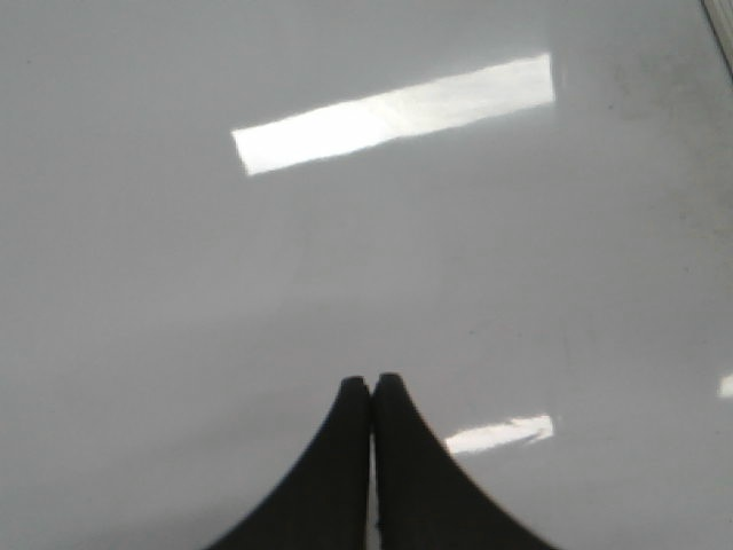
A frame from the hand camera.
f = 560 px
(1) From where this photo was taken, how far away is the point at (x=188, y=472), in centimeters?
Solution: 16.4 centimeters
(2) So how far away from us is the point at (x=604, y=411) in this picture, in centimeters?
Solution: 16.1 centimeters
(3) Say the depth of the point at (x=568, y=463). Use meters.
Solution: 0.158 meters
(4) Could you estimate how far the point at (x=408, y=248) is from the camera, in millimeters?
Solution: 175 millimeters
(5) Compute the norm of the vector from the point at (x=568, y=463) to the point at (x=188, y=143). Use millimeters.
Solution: 154 millimeters
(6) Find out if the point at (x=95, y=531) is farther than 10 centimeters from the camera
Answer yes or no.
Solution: Yes
